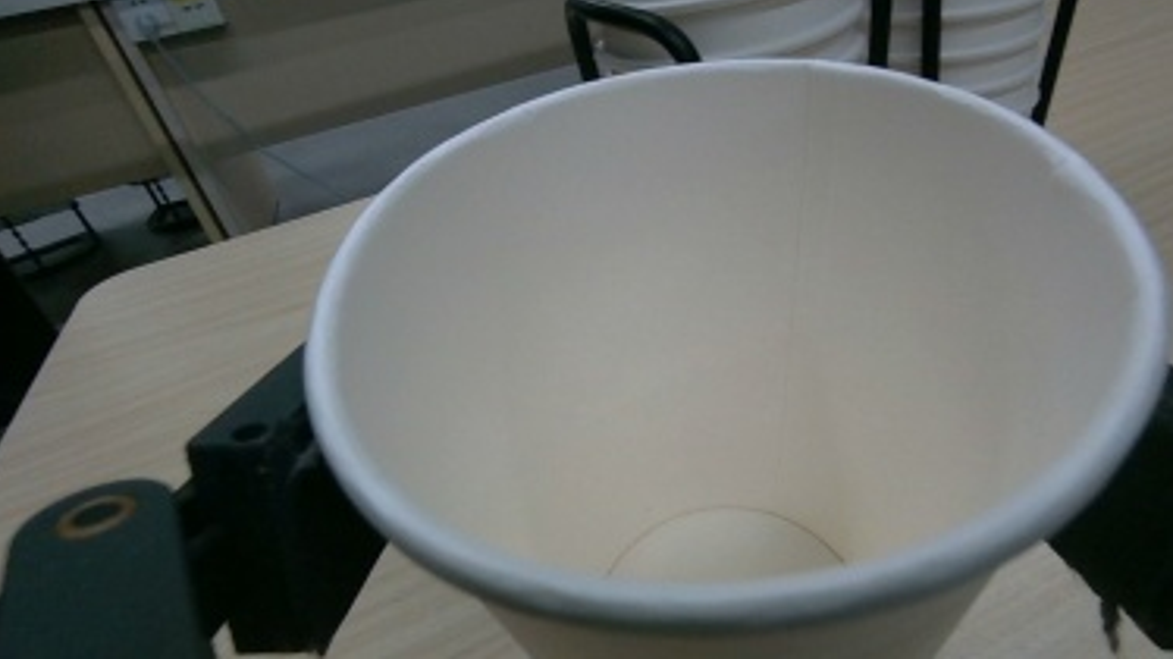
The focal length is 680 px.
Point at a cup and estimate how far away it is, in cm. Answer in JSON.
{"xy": [738, 362], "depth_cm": 11.6}
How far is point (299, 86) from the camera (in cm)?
139.2
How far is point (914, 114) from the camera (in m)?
0.087
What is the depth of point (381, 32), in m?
1.394
